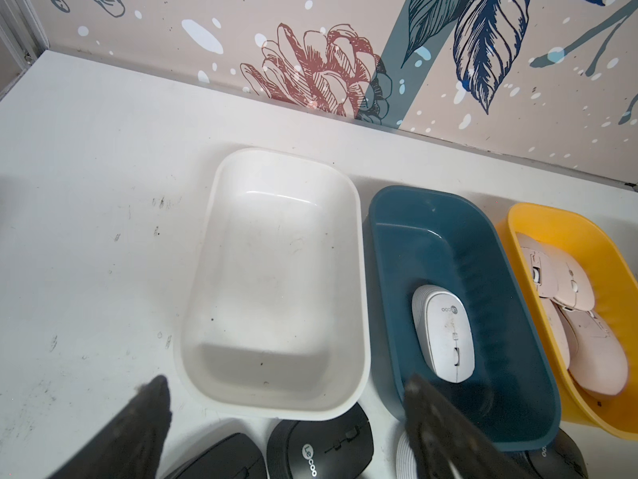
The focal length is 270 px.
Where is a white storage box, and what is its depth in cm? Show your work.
Position in the image: (272, 346)
Opposite edges: (258, 415), (316, 162)
Apparent size = sqrt((316 - 258)^2 + (415 - 162)^2) = 260 px
Actual size ≈ 24.9 cm
Distance = focal length * actual size / apparent size = 270 * 24.9 / 260 = 25.9 cm
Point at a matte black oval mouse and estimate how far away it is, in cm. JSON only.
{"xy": [556, 461], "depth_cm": 25.3}
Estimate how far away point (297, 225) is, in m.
0.349
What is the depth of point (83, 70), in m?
0.403
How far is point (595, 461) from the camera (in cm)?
28.9
